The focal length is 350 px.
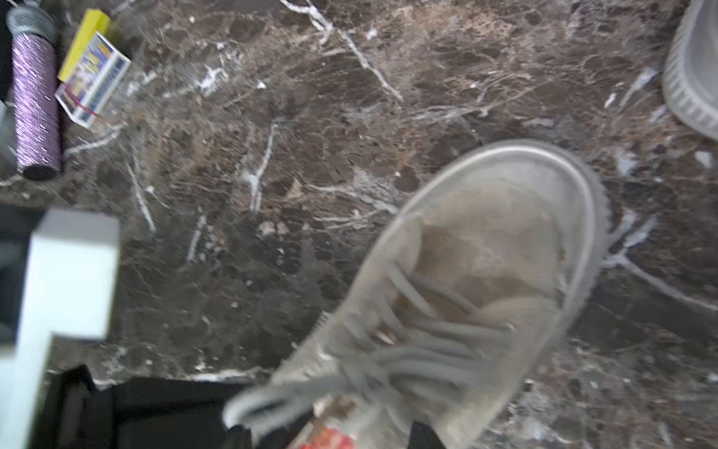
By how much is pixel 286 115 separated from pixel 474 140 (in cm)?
14.6

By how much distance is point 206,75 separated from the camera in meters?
0.332

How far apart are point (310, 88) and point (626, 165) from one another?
0.211 m

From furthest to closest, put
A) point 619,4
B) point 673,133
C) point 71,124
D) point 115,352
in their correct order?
point 71,124 → point 115,352 → point 619,4 → point 673,133

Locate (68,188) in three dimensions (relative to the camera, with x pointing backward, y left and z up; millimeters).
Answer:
(-370, 328, 38)

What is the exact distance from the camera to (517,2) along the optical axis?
0.798 ft

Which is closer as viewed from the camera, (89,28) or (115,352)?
(115,352)

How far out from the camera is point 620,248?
0.638 feet

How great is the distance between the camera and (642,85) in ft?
0.685

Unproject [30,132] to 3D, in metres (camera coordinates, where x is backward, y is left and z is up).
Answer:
(-0.364, 0.367, 0.096)

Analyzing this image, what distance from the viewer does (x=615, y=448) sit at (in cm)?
17.6

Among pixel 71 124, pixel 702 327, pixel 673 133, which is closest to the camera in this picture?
pixel 702 327

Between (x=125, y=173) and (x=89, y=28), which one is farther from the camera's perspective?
(x=89, y=28)

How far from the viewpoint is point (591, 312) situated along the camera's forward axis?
0.628 ft

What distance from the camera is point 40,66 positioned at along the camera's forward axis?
1.307 feet

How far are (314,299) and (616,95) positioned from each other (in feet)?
0.685

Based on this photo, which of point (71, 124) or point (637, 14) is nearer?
point (637, 14)

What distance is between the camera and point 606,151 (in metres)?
0.207

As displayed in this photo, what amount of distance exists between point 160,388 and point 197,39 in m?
0.326

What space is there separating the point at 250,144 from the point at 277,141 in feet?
0.088

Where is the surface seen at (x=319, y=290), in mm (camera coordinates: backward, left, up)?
(-242, 28, -43)

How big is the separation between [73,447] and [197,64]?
12.58 inches

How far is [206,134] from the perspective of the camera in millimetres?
314
